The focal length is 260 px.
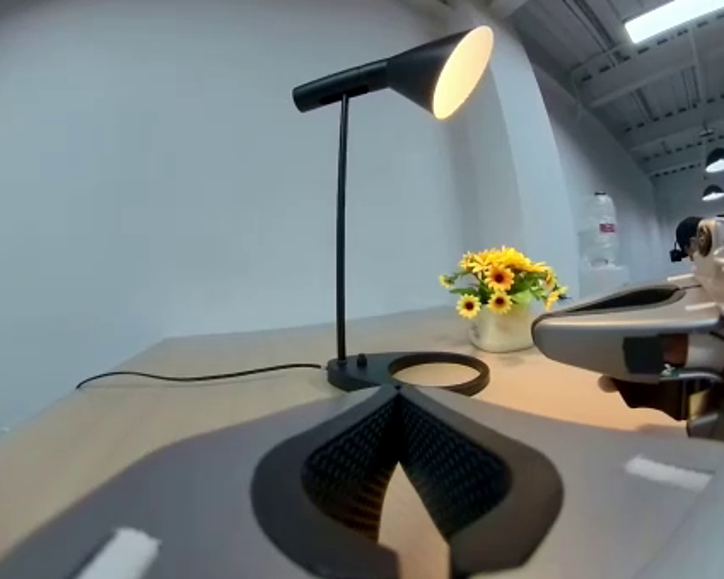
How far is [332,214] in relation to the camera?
895 millimetres

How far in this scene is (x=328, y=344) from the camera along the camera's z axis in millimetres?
559

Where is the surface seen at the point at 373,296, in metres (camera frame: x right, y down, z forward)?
(0.040, 0.026, 0.950)

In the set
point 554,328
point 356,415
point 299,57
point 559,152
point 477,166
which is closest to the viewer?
point 356,415

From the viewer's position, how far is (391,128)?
99.7cm

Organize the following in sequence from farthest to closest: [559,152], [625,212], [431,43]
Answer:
[625,212]
[559,152]
[431,43]

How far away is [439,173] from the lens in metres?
1.098

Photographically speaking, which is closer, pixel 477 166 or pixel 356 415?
pixel 356 415

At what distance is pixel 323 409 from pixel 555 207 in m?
1.529

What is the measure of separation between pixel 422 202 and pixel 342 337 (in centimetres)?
87.5

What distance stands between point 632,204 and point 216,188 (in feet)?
17.608

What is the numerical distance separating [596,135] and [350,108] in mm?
3675

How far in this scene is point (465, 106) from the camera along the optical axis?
1167 millimetres

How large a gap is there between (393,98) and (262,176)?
0.732m

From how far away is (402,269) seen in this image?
1002mm

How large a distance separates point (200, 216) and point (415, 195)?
0.820 meters

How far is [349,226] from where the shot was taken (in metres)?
0.919

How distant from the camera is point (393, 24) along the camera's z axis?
1.034 meters

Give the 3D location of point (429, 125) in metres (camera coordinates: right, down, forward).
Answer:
(0.320, -0.808, 1.087)

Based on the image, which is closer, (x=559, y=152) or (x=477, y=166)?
(x=477, y=166)

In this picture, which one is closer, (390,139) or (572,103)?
(390,139)

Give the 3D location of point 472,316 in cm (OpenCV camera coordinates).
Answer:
(16.1, 4.3, 35.8)

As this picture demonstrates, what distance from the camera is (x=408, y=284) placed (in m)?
1.013
